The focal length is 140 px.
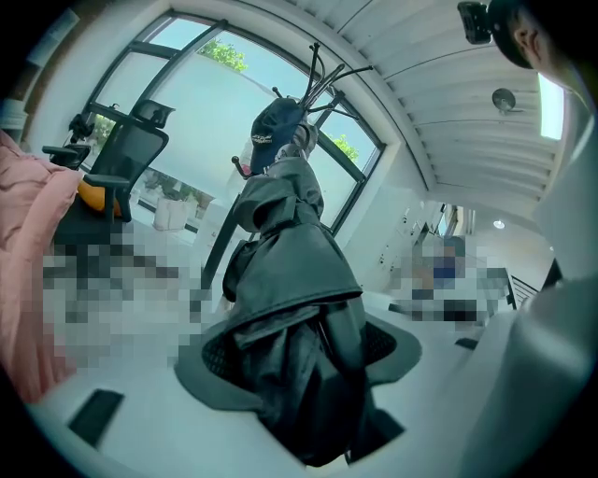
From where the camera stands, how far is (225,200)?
79.4cm

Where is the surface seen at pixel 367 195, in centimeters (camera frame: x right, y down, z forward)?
(82.8, -51.7, 156.3)

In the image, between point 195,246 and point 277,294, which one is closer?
point 277,294

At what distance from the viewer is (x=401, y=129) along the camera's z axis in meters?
1.280

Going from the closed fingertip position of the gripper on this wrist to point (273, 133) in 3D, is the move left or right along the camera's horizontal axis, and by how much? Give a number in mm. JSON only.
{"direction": "left", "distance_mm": 81}

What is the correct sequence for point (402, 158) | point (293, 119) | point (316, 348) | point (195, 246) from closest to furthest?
point (316, 348) → point (293, 119) → point (195, 246) → point (402, 158)

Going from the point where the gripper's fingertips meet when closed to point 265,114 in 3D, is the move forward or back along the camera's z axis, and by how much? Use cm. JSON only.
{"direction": "forward", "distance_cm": 23.2}

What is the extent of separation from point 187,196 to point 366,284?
191.9cm

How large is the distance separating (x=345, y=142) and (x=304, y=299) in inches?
76.65

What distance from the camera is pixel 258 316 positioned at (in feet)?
0.227

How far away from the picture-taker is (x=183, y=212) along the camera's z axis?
986 mm

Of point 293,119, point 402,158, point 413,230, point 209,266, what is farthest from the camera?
point 402,158

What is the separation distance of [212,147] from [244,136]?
31.4cm

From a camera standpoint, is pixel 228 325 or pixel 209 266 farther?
pixel 209 266

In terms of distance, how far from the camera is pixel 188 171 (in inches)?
40.70

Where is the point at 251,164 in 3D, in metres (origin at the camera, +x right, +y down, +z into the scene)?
(-0.153, -0.238, 0.413)

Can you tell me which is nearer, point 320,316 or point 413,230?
point 320,316

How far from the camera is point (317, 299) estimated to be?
0.072m

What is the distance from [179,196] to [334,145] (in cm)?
169.1

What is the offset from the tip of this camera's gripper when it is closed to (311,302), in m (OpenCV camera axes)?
(-0.001, -0.018, -0.037)

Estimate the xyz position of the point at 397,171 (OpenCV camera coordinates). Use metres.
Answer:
(1.259, -0.859, 1.486)

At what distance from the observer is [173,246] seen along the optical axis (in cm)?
88.3

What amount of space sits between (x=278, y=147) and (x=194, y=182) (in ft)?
3.896

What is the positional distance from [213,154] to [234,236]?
91.0 cm

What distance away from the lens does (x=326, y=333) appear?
71mm

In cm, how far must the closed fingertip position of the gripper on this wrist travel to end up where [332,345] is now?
4.5

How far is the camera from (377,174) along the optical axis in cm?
156.3
